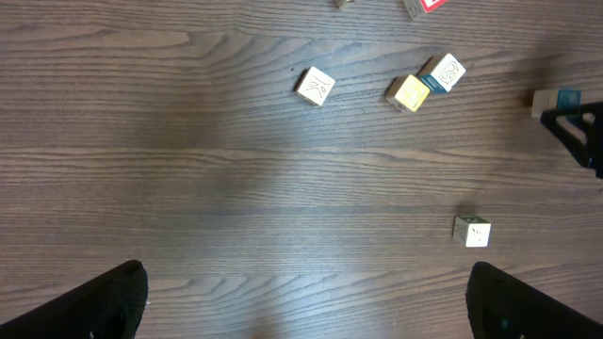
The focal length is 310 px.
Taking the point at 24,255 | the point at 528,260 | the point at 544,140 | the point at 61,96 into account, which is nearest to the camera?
the point at 61,96

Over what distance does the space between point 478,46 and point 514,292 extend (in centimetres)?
36.9

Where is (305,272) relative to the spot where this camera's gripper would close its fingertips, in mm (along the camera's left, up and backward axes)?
(-5, -97, -295)

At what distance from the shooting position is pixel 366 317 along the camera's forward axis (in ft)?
1.363

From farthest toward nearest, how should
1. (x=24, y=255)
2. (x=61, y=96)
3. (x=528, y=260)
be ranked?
(x=528, y=260) → (x=24, y=255) → (x=61, y=96)

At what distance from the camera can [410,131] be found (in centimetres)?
36.8

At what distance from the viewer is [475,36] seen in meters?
0.354

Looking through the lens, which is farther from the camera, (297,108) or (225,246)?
(225,246)

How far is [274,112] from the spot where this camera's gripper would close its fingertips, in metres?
0.269

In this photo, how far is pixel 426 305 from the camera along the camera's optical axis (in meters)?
0.424

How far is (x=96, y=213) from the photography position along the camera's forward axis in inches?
13.49

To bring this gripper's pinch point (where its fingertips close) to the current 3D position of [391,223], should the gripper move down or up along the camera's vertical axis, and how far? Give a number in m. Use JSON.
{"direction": "down", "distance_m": 0.035}

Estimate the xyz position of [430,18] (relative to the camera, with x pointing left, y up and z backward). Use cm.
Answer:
(-14.4, 17.2, -34.3)

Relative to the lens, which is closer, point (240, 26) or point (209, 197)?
point (240, 26)

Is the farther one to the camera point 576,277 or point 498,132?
point 576,277

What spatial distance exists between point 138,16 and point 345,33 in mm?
215

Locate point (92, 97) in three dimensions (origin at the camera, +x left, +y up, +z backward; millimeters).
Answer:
(220, 76, -318)

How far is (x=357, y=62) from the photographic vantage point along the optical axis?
344 millimetres

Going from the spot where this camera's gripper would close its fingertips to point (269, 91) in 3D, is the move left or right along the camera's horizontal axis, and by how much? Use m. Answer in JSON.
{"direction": "left", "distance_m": 0.035}

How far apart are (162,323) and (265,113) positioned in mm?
291

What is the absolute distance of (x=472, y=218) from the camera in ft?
1.283

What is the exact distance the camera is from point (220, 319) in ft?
1.276

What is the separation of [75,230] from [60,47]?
0.196 meters

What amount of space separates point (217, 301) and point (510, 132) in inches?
16.83

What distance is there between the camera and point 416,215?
0.393 metres

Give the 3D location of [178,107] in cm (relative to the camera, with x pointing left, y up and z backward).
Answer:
(13.4, 6.8, -33.0)

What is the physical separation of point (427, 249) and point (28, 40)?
1.662 feet
